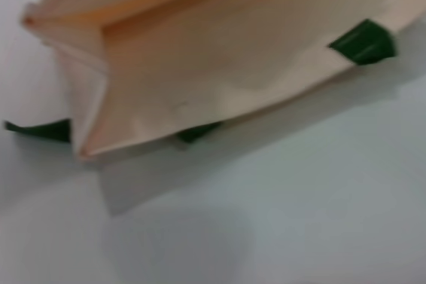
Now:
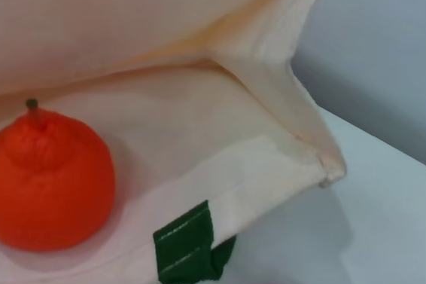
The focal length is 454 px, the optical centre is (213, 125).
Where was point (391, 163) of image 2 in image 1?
out of view
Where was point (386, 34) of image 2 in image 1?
out of view
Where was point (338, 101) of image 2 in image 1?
out of view
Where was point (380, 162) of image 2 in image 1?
out of view
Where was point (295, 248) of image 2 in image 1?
out of view
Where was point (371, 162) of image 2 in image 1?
out of view
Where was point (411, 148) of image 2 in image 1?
out of view
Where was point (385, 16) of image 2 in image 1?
out of view
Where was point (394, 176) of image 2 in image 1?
out of view
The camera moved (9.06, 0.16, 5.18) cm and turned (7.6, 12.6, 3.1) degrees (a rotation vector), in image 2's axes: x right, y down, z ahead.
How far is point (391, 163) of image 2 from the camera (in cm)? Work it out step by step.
Same point in image 1: out of view, so can't triangulate
Depth ≈ 37.8 cm
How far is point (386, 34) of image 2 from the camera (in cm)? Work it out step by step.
Same point in image 1: out of view, so can't triangulate
Depth ≈ 37.6 cm
